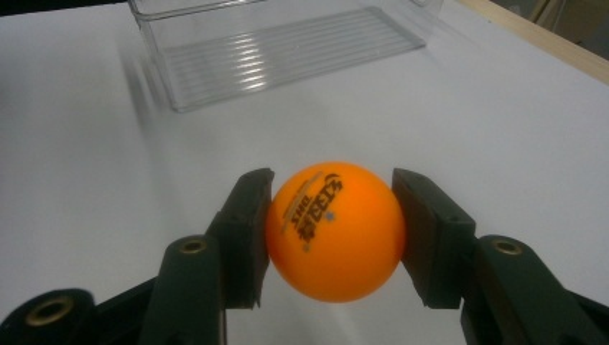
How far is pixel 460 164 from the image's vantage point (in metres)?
0.22

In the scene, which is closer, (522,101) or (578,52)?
(522,101)

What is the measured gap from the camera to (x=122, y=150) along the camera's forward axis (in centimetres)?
21.2

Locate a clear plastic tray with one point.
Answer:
[280, 51]

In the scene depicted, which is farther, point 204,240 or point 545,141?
point 545,141

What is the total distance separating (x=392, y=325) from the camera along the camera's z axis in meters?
0.15

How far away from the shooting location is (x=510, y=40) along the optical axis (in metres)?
0.33

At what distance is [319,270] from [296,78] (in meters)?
0.22

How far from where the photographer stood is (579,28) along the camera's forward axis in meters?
1.62

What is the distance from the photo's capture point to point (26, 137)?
0.708 ft

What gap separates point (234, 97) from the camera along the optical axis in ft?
0.82

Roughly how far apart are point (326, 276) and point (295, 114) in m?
0.18

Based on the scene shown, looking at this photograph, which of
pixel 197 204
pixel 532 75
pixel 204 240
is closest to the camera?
pixel 204 240

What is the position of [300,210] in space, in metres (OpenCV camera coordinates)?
(-0.001, 0.009, 0.077)

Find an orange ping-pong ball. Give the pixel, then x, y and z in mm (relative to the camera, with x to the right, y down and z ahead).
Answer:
(333, 230), at (7, 14, 73)

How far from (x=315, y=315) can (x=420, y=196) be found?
0.10m

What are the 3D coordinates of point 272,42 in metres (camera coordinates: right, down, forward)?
(-0.031, -0.126, 0.303)

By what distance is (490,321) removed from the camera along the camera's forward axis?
0.199 feet

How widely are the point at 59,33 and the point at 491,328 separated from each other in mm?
395
